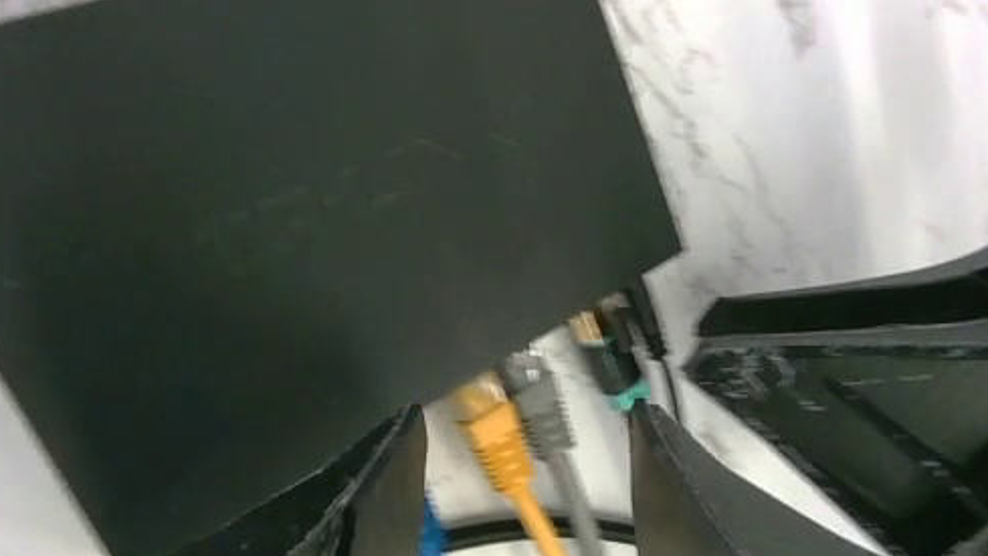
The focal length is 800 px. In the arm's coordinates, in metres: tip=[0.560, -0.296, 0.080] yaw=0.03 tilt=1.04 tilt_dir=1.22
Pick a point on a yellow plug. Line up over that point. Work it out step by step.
Yellow plug: at (487, 415)
Where the gripper would land: (394, 410)
Error right in the picture ≈ 0.017 m
Error up in the picture ≈ -0.001 m
Picture right, in the arm's axes = (cos(yaw), sin(yaw)) = (cos(0.03), sin(0.03)) = (1.000, 0.030)
Picture up, in the arm's axes = (-sin(yaw), cos(yaw)) = (-0.030, 1.000)
Move = error right × picture right + error up × picture up = 0.017 × (1.000, 0.030) + (-0.001) × (-0.030, 1.000) = (0.017, 0.000) m
Goal = tip + move = (0.560, -0.296) + (0.017, 0.000) = (0.577, -0.296) m
Distance to move = √(0.017² + 0.000²) = 0.017 m
Lined up already (within 0.02 m)? 0.017 < 0.02, so yes
